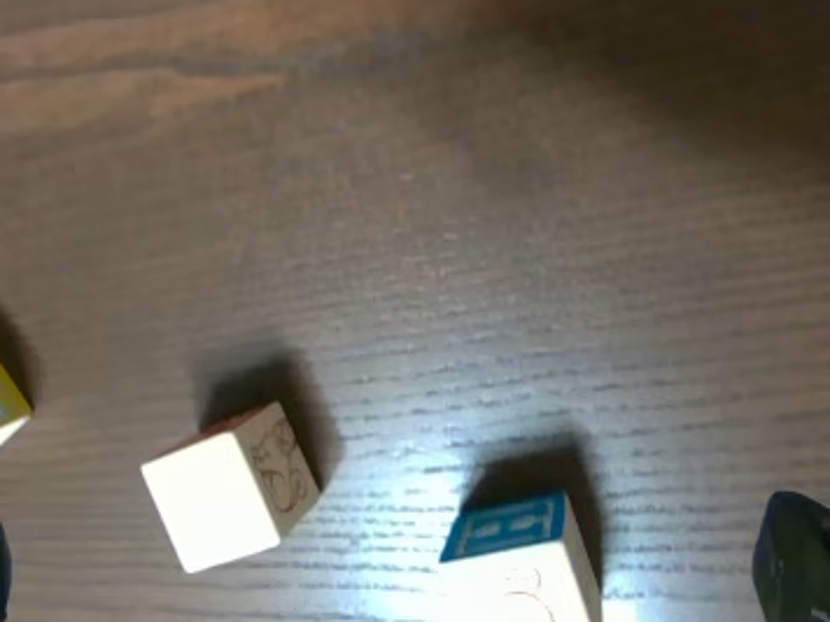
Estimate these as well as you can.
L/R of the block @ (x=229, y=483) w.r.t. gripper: left
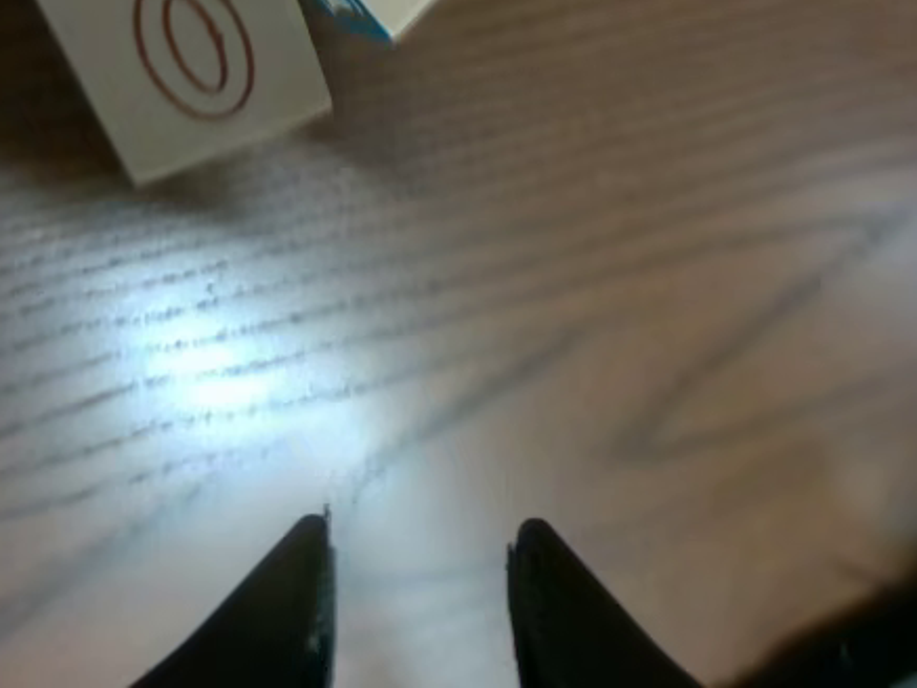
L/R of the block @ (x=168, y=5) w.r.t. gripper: left
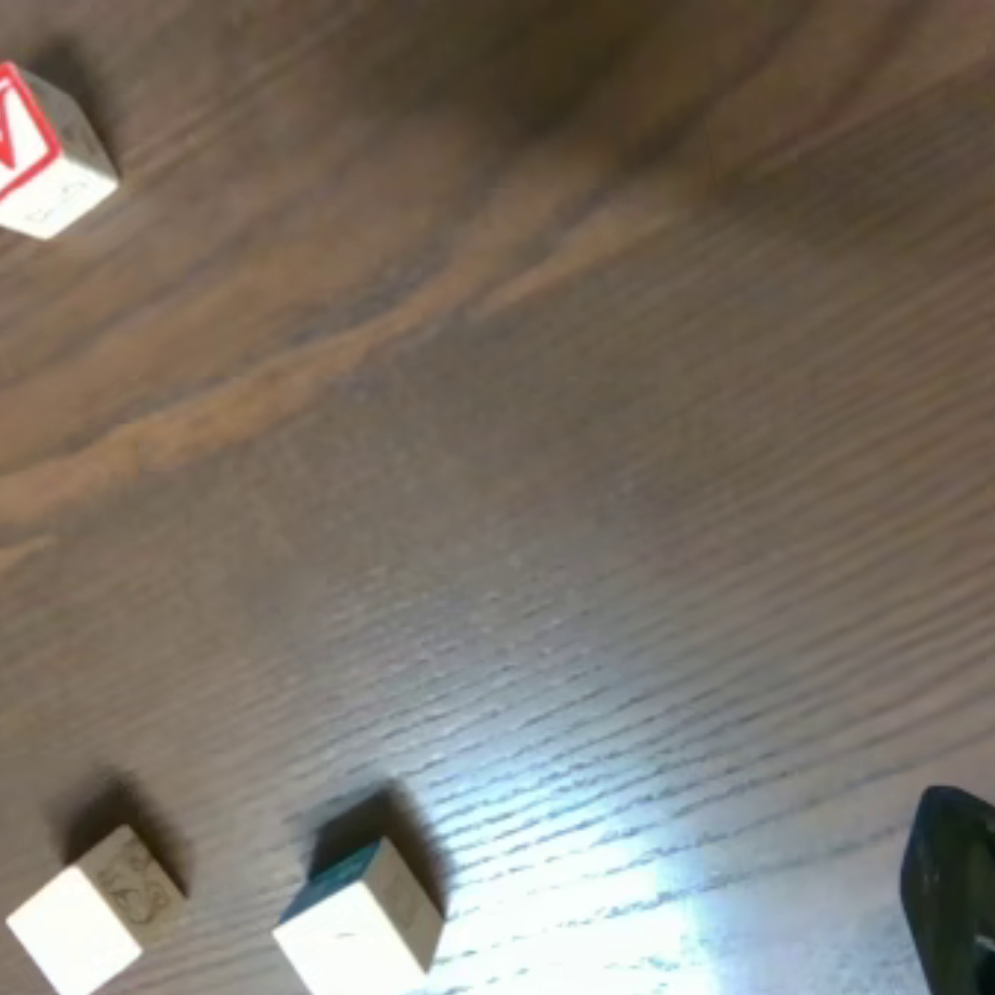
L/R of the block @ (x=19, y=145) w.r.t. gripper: left
